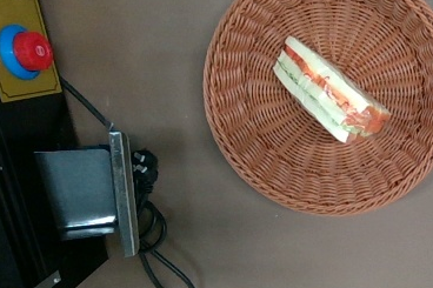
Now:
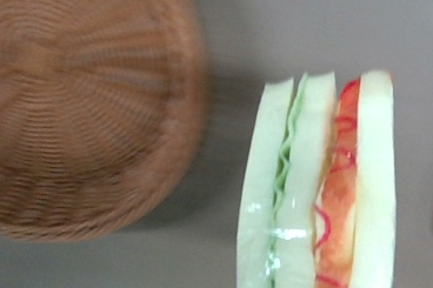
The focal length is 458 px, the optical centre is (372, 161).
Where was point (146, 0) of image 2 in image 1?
[402, 34]
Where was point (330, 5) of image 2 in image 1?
out of view
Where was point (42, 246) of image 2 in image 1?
[334, 227]
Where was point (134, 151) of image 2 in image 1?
[402, 138]
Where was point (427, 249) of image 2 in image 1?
out of view
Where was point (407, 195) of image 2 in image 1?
out of view
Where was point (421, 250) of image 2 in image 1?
out of view
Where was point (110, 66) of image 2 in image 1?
[380, 84]
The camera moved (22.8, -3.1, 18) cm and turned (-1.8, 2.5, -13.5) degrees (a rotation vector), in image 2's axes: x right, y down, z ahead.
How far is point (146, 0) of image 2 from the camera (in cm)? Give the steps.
In image 1: (402, 34)
Lens distortion: small
Without the rotation = (402, 34) rotated by (1.8, -2.5, 13.5) degrees = (413, 27)
Shift in x = 413 - 146 = 267 px
Pixels from centre = 413 - 372 = 41 px
Depth = (focal length * move right - pixels from centre * move ahead) / shift = (458 * 22.8 - 41 * 18) / 267 = (10442.4 - 738) / 267 = 9704.4 / 267 = 36.3 cm
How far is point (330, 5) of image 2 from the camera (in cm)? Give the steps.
In image 1: out of view, so can't triangulate
Estimated depth ~ 37.8 cm
